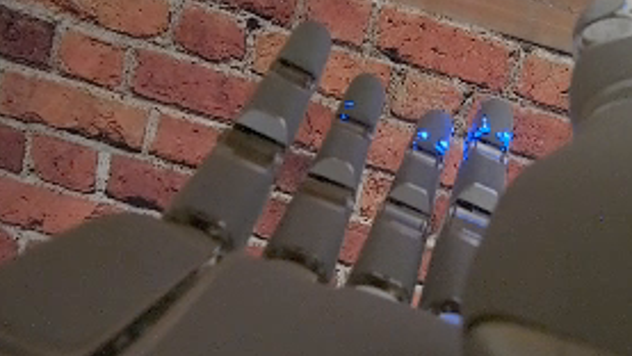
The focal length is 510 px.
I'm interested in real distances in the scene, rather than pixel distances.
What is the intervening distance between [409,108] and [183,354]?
0.62 metres

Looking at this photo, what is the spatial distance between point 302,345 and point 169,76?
2.254ft

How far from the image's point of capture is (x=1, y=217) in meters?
0.79

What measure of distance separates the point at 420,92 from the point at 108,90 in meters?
0.41

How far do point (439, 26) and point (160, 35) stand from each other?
0.36 meters

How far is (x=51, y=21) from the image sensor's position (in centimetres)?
72.4

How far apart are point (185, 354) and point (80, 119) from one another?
74.3cm

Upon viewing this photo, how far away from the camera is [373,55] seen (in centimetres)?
65.9

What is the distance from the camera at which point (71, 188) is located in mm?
767

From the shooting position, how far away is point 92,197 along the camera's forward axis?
2.509ft

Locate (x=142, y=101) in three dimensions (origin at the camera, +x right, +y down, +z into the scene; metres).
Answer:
(-0.218, -0.094, 0.726)

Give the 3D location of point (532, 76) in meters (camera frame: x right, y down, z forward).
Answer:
(0.288, -0.125, 0.627)

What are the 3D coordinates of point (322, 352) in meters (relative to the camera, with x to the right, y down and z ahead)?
(0.001, 0.020, 0.064)

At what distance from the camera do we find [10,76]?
747 millimetres

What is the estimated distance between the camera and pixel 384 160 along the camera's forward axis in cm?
68.3

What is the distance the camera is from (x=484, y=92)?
642 mm

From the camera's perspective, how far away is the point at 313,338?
2.59 inches
